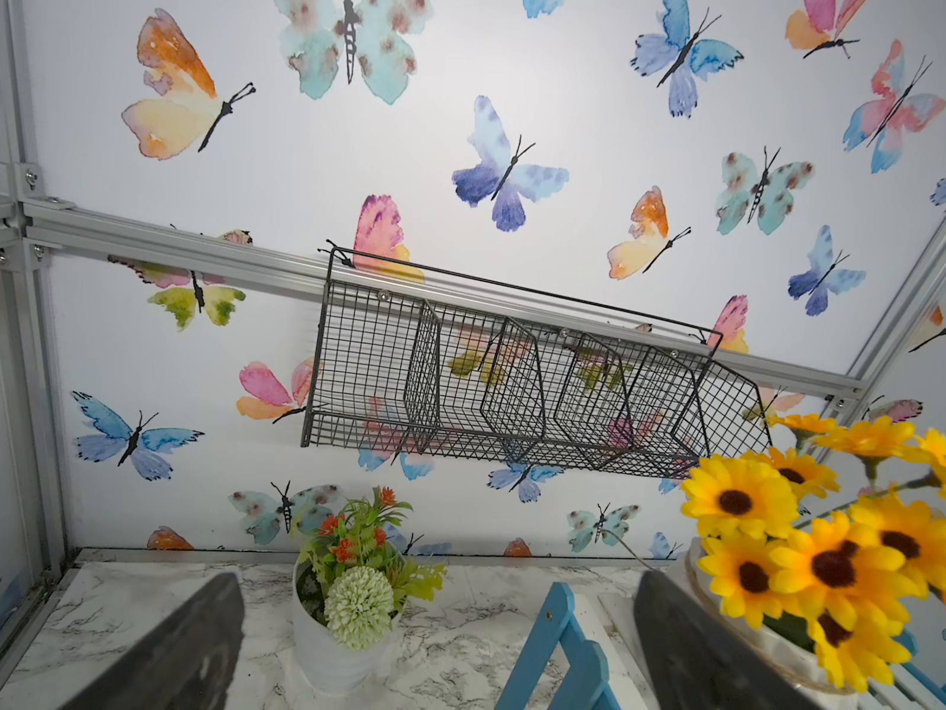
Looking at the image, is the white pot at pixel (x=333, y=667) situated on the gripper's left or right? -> The answer is left.
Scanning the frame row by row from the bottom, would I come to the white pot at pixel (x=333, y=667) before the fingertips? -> Yes.
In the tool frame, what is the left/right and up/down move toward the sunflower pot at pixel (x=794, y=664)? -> Move 16.5cm right and 10.8cm down to align with the sunflower pot at pixel (x=794, y=664).
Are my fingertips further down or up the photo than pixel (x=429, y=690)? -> In the photo, the fingertips appear further up.
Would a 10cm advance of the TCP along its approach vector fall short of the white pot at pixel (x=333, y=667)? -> yes
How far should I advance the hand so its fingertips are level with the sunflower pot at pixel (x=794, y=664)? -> Close to 4.0cm.
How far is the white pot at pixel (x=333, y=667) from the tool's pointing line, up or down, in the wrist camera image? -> Just 35.9cm down.
